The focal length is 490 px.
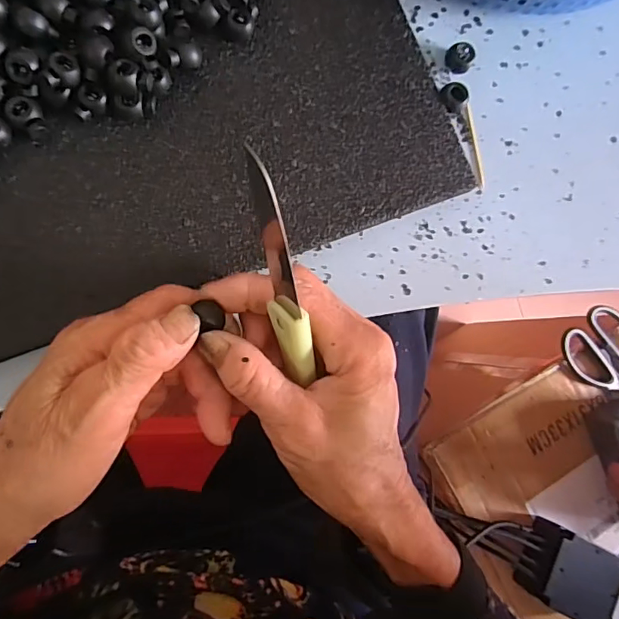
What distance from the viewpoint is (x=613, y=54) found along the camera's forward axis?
0.32 m

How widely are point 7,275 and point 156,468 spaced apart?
269mm

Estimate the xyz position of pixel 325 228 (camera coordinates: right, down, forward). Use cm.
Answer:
(0.9, -4.6, 27.6)

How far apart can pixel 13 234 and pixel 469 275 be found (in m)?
0.26

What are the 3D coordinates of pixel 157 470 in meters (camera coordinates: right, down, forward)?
(-0.143, 0.150, 0.464)

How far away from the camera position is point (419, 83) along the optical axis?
0.29 m

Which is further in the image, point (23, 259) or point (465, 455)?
point (465, 455)

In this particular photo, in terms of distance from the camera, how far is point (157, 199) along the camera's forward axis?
26.5 cm

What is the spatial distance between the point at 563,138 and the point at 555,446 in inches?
15.01

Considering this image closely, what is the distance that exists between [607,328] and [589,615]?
29.7cm

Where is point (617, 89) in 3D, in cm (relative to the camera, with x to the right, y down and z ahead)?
(19.6, -14.1, 31.8)

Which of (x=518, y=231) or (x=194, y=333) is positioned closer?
(x=194, y=333)

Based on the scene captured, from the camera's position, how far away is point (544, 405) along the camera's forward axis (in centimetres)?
56.9

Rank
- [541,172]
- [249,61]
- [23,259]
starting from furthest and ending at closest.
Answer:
[541,172]
[249,61]
[23,259]

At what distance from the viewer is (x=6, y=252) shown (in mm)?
253

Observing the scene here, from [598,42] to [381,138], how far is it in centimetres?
16.6

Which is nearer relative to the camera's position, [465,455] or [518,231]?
[518,231]

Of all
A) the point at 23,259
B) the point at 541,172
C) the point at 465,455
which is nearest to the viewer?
the point at 23,259

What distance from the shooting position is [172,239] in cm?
26.4

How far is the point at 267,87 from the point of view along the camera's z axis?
0.28 metres

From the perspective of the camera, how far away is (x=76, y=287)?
0.26 m

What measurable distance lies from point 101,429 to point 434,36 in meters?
0.29

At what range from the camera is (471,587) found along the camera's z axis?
248 millimetres
